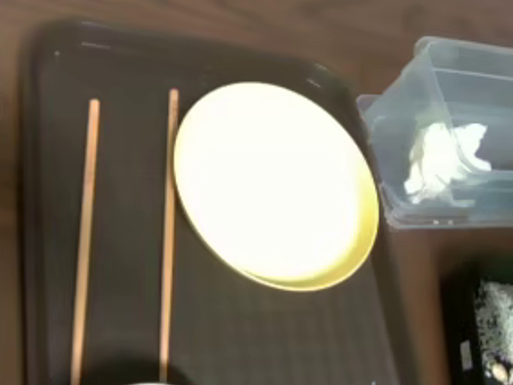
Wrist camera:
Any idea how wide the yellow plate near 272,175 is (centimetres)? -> about 18 cm
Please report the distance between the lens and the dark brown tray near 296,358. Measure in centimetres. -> about 44 cm
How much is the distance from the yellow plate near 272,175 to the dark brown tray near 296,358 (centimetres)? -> about 15 cm
